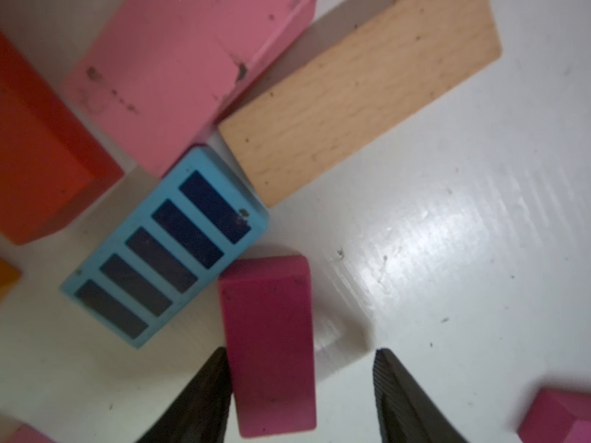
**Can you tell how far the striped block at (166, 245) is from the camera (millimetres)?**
71 mm

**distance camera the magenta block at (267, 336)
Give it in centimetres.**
7.8 cm

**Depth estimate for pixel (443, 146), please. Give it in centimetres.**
7.8 cm

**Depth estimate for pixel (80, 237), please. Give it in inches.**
3.3 in

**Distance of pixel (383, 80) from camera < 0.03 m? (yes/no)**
no

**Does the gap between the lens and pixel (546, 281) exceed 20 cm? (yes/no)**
no

